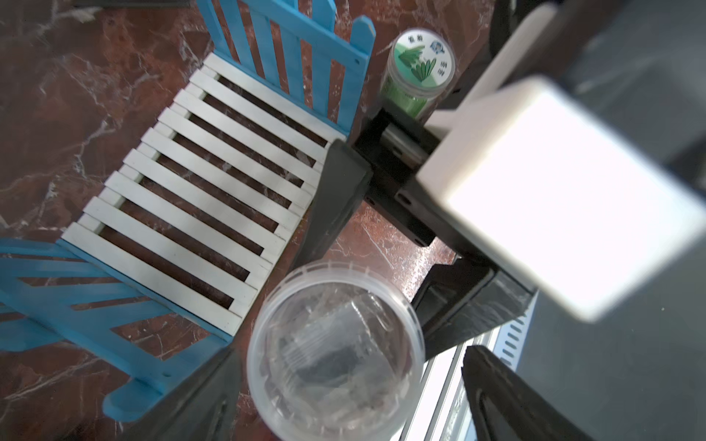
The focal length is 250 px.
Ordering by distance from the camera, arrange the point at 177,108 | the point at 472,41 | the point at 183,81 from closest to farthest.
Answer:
the point at 177,108 < the point at 183,81 < the point at 472,41

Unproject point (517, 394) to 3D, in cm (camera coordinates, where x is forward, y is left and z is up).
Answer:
(6.8, -4.6, -4.5)

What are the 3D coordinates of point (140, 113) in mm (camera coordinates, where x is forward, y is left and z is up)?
(325, 278, 131)

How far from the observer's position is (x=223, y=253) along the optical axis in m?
0.291

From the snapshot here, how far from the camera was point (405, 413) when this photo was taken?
91 mm

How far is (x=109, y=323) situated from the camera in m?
0.188

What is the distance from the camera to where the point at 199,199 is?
0.298m

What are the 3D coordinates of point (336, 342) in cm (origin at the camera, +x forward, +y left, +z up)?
(9.6, 0.6, -4.4)

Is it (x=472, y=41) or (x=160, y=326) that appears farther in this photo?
(x=472, y=41)

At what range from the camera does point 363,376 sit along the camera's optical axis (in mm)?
95

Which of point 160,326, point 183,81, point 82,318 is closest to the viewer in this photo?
point 82,318

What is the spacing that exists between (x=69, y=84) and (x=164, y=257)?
256 mm

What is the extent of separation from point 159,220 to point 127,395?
21.1cm

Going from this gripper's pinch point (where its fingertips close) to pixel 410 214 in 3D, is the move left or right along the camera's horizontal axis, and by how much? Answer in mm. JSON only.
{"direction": "right", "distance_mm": 35}

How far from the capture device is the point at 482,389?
8.2 cm

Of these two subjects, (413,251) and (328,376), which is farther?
(413,251)

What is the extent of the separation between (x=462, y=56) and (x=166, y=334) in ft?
1.888

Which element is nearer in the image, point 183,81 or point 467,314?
point 467,314

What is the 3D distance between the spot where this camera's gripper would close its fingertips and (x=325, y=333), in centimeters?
1.4

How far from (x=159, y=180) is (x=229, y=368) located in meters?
0.294

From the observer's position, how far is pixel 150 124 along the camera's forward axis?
324mm

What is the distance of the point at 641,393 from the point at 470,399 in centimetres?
48.3

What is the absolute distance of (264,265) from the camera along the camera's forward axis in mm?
296

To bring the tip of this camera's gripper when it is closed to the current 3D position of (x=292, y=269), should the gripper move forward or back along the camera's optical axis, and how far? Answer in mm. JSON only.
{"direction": "forward", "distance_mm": 25}

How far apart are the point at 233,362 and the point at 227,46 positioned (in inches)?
14.56

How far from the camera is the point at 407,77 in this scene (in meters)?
0.297

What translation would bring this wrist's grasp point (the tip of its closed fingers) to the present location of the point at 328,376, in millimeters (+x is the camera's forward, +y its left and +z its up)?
(1, 9, -7)
